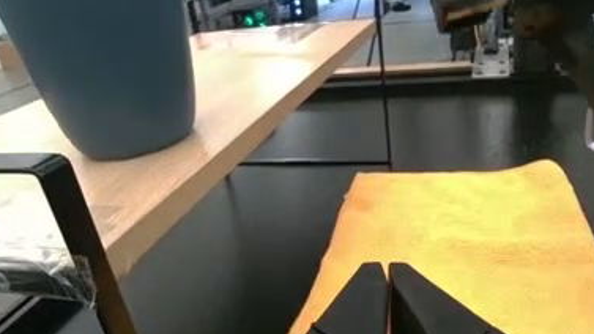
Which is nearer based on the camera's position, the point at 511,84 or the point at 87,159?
the point at 87,159

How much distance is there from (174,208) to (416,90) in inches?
23.75

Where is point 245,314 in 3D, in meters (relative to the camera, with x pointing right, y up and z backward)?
(-0.036, -0.102, -0.351)

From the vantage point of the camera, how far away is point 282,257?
1.346ft

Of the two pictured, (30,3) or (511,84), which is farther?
(511,84)

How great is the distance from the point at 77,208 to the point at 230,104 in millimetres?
154

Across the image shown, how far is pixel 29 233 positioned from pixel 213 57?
0.282 m

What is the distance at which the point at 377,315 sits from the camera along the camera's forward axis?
3.00 inches

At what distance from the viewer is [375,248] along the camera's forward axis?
1.267 feet

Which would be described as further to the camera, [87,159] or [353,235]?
[353,235]

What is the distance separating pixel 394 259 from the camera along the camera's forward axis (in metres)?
0.370

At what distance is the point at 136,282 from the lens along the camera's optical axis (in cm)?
41.5

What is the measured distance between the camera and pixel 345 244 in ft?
1.303

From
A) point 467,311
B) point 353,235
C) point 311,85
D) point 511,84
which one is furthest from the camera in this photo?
point 511,84

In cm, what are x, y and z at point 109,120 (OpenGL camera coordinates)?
(-7.9, 1.9, -22.5)

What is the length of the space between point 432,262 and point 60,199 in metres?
0.272

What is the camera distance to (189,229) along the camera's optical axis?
480 mm

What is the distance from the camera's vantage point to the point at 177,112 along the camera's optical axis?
240 mm

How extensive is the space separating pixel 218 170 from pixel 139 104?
0.142 ft

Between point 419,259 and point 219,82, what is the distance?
0.614 ft

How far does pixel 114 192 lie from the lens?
20.2cm

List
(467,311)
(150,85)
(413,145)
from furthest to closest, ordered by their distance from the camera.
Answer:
(413,145), (150,85), (467,311)

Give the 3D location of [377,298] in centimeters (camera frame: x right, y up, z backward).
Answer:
(1.3, -2.2, -8.3)
